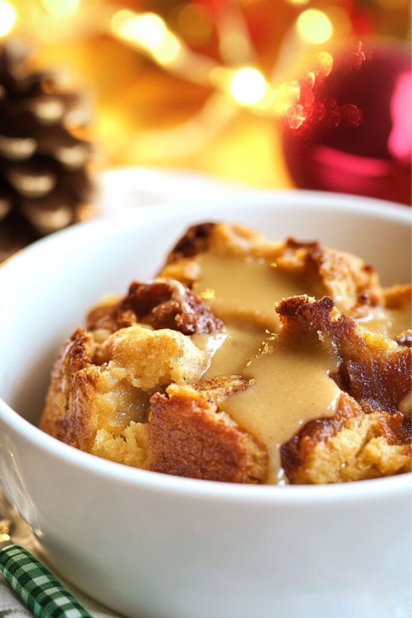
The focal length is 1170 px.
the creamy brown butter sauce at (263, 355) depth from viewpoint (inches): 11
